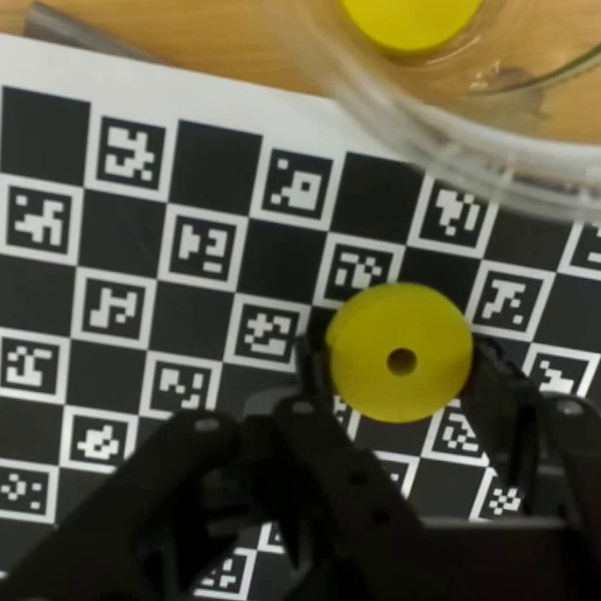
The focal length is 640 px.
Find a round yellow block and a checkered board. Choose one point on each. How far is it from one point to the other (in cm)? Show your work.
Round yellow block: pixel (397, 332), depth: about 15.7 cm
Checkered board: pixel (47, 230), depth: about 15.7 cm
Offset across the image: about 8.9 cm
Depth offset = 15.7 - 15.7 = 0.0 cm
Total distance = sqrt(offset across the image^2 + depth offset^2) = sqrt(8.9^2 + 0.0^2) = 8.9 cm
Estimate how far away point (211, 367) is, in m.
0.170
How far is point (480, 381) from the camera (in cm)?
15.6
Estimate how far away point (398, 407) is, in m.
0.163
